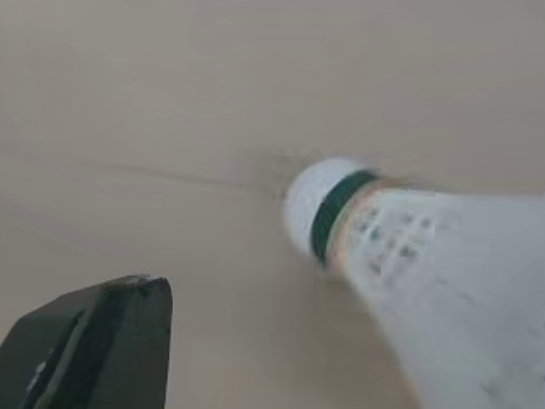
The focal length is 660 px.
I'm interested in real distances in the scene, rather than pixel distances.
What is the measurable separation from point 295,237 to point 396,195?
28mm

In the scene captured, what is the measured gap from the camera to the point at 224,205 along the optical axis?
16.8 centimetres

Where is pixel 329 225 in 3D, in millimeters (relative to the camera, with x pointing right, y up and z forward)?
(12, -5, 142)

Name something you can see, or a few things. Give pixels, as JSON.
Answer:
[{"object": "tabletop", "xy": [41, 29]}]

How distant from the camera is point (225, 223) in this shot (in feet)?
0.537

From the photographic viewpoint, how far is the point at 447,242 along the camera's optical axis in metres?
0.136

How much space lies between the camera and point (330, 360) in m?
0.135

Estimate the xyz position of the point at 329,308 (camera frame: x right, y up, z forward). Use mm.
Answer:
(13, -23, 147)

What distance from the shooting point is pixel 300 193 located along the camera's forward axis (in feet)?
0.511

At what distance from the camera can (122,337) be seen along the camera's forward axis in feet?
0.252

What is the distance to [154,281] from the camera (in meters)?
0.094

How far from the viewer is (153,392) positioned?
0.089 m

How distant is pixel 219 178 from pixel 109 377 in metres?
0.105
